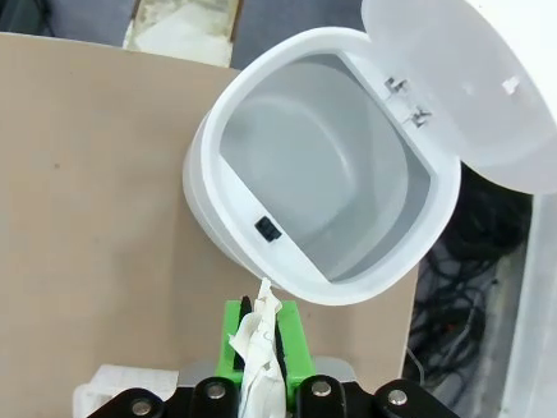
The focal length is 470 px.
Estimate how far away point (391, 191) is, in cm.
30.9
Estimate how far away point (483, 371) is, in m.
1.435
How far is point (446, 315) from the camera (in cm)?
139.3
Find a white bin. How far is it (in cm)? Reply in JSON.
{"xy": [339, 139], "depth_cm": 32.9}
